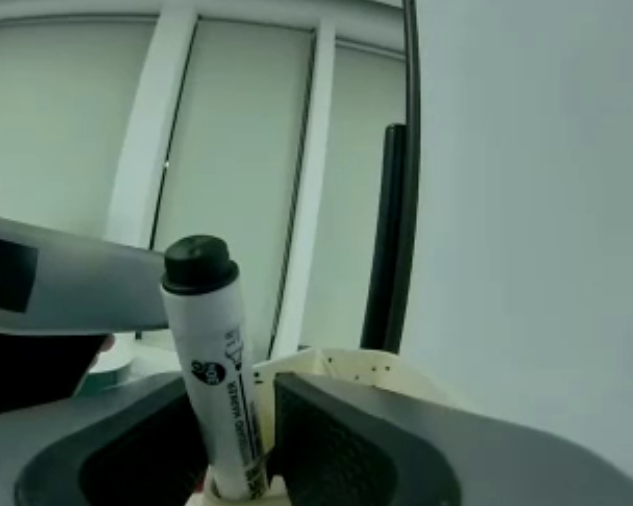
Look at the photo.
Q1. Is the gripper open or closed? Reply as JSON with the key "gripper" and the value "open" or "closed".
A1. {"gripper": "closed"}

Q2. Tell me how far it is between the black cap at (198, 265) and point (330, 240). In feet, please. Roughly is fine.
A2. 6 ft

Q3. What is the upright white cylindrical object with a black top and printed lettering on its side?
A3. It is a marker pen.

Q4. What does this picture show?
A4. A gripper's dark jaws are around a white marker with a black cap, with a cream holder behind it and pale panels in the background.

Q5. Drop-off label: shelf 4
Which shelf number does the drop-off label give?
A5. Shelf 4

Q6. Find the distance between point (36, 142) and the camera. In feet, please. Roughly is fine.
A6. 5 ft

Q7. How distant is point (36, 142) from point (359, 203), in feet? Roughly is fine.
A7. 7 ft

Q8. depth of point (203, 165)
In feet, please. Roughly is fine.
A8. 6 ft

